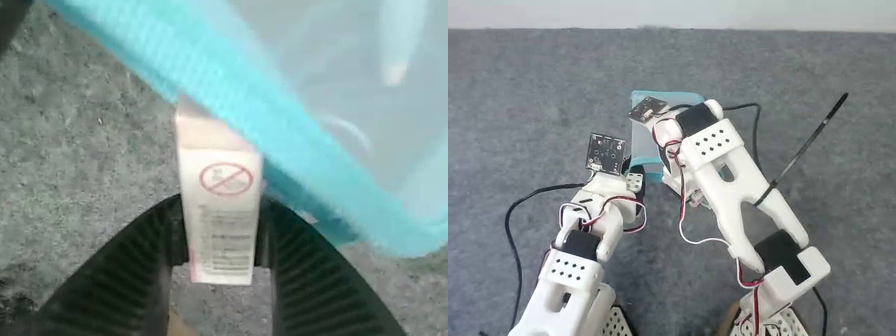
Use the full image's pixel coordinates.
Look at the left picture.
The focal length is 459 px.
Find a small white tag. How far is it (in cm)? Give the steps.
Location: (220, 233)
Endpoints: (180, 194), (261, 188)
Span in pixels = √((261 − 180)² + (194 − 188)²) = 81 px
Real span ≈ 1.9 cm
Depth = focal length × real span / span in pixels = 459 × 1.9 / 81 = 10.8 cm
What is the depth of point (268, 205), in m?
0.125
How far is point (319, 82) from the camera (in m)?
0.192
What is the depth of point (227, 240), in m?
0.119
